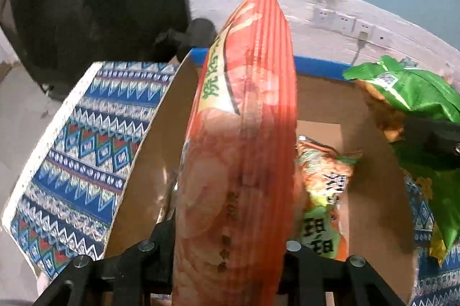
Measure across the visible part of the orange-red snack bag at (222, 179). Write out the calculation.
True size ≈ 3.8 cm
Edges: (178, 177), (293, 183)
Size in the image = √((293 - 178)² + (183 - 177)²) = 115 px
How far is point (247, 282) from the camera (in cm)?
6.0
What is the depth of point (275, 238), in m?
0.064
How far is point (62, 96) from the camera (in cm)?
90.6
